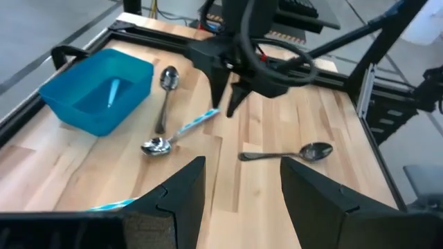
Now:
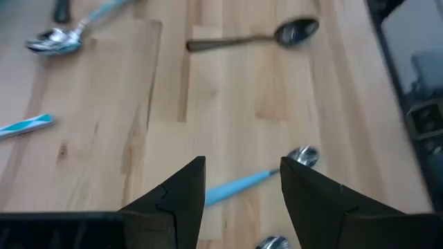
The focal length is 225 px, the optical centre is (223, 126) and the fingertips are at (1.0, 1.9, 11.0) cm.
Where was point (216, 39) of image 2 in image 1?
[259, 153]
